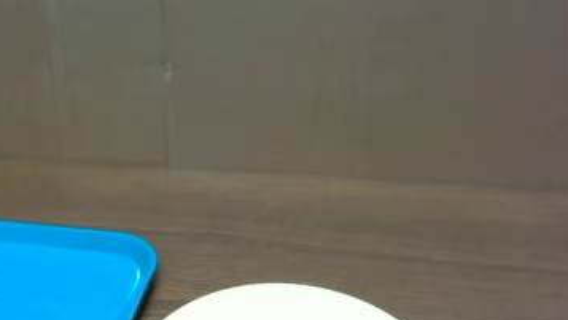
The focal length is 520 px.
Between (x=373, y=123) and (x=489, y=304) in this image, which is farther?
(x=373, y=123)

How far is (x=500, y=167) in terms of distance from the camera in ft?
2.069

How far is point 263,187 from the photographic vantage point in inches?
23.47

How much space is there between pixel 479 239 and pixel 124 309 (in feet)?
1.107

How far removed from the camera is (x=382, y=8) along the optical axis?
57.0 cm

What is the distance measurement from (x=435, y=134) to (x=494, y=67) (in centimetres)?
8.9

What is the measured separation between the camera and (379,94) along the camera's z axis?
23.77 inches

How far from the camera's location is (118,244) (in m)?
0.441

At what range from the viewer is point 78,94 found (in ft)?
2.016

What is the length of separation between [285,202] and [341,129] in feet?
0.381

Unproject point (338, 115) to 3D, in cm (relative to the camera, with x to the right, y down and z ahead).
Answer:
(5.9, -5.0, 61.4)

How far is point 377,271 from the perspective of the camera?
0.455m

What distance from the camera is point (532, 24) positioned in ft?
1.882

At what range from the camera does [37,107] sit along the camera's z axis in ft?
2.046

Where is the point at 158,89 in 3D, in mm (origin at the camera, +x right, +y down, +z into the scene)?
(-151, -84, 608)

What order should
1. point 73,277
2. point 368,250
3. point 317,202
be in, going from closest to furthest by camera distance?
point 73,277 → point 368,250 → point 317,202

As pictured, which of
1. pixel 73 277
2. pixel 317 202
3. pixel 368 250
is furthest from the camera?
pixel 317 202

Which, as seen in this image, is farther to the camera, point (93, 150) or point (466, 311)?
point (93, 150)

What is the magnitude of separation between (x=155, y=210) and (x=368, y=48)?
0.287 m

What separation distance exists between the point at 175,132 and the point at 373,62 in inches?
9.49

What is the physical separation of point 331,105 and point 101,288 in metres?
0.336

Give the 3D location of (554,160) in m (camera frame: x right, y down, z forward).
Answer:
(0.291, 0.001, 0.626)
